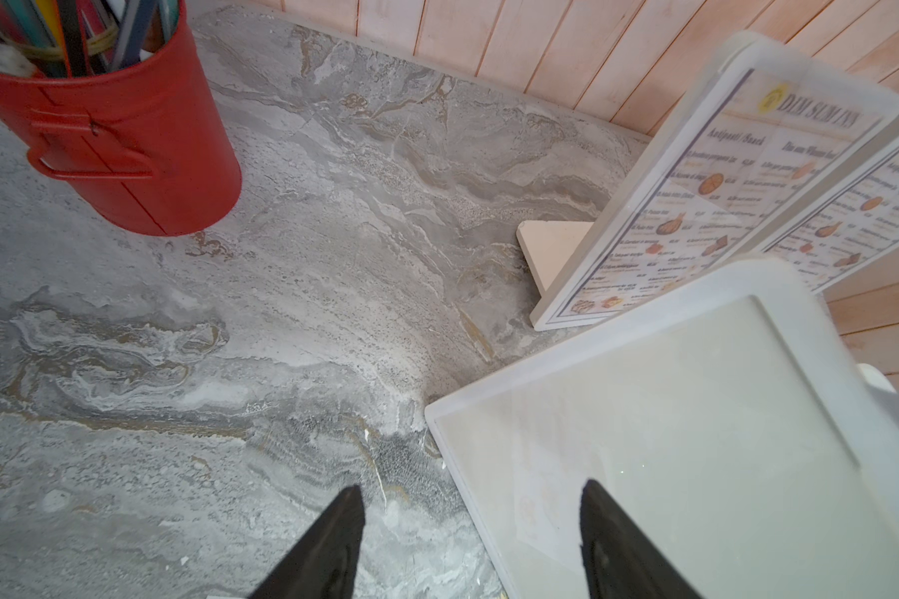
<question>how far is the hand from the red pencil cup at (125, 134) at the finger tips</question>
<answer>21.8 centimetres</answer>
<question>Tell me whether the Special Menu holder at (774, 115) sits left of the fingers. Reply YES or NO.</question>
<answer>NO</answer>
<question>tcp to the Special Menu holder at (774, 115) along the approach axis, how far</question>
<answer>13.9 centimetres</answer>
